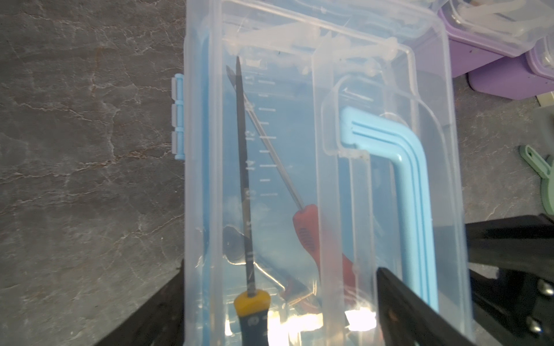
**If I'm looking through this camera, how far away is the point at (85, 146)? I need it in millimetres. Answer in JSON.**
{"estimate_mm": 159}

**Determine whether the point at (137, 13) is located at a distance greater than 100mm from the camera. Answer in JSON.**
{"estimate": true}

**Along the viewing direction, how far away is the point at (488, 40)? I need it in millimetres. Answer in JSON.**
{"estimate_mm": 212}

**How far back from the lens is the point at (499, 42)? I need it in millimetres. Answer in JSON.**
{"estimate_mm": 215}

